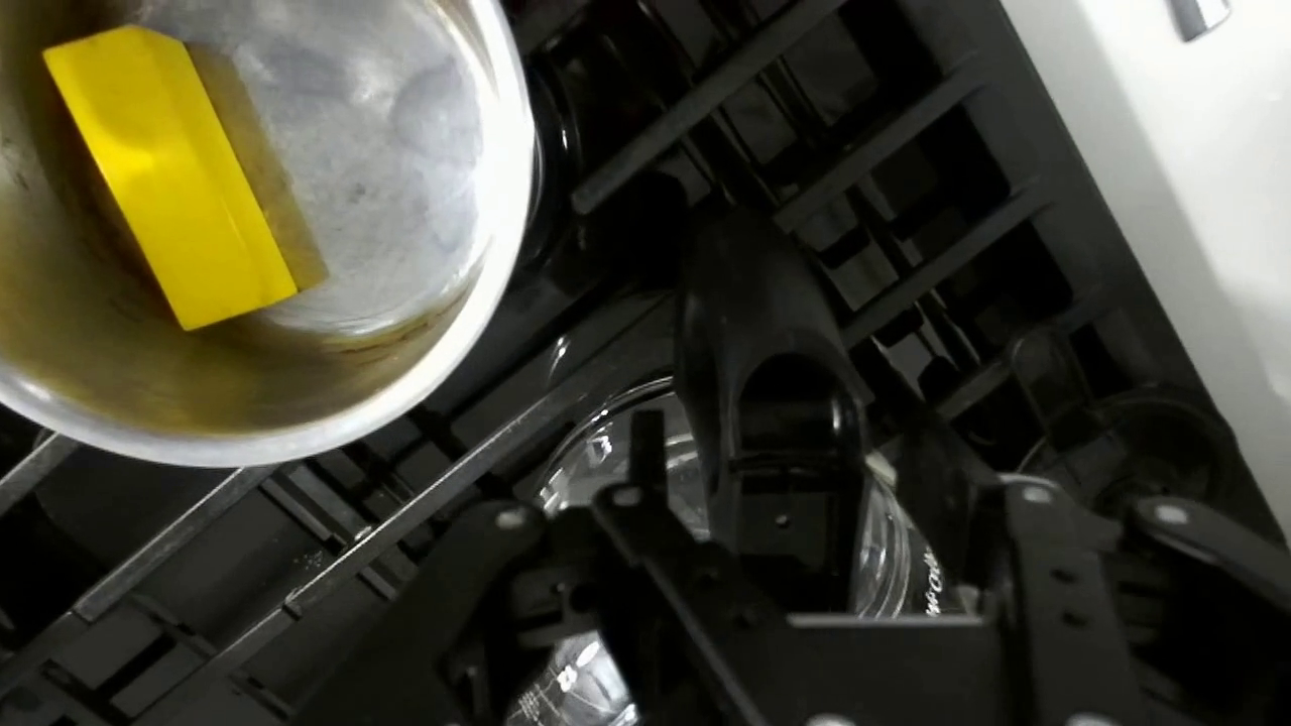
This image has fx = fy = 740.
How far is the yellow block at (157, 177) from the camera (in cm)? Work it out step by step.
Actual size ≈ 3.7 cm
Edge pixels: (114, 199), (230, 142)
Size in the image = sqrt((230 - 114)^2 + (199 - 142)^2) = 129 px
Depth = focal length * actual size / size in the image = 740 * 3.7 / 129 = 21.2 cm
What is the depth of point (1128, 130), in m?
0.30
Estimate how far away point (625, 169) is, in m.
0.25
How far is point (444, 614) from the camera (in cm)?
9.4
